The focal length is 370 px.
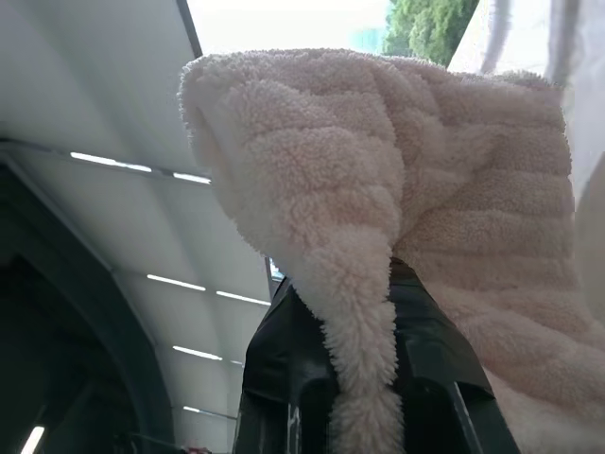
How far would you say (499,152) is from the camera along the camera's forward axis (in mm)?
106

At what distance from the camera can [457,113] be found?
10.2 centimetres

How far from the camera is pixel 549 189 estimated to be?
0.349ft

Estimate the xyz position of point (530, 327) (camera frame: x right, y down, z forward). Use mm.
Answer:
(64, 26, 98)

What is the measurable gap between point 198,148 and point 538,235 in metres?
0.098

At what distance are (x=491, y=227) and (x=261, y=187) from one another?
7.2 cm

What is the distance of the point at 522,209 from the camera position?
105 mm

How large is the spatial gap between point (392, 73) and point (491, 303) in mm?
68

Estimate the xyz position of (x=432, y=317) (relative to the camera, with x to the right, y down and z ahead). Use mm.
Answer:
(23, 14, 60)

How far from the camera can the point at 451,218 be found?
0.105 meters

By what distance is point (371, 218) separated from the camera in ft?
0.214

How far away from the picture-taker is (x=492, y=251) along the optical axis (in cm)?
10.5

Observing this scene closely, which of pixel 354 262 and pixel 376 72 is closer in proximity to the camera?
pixel 354 262

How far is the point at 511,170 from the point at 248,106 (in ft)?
0.261

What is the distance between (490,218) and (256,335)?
7.7 centimetres

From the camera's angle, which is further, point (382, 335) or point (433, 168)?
point (433, 168)

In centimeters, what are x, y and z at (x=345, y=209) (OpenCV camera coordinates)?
(0.9, -0.3, 6.4)

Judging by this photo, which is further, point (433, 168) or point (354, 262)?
point (433, 168)

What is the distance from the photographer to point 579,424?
8.7 cm

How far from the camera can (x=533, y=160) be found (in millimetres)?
105

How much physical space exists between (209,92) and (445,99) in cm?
6.5
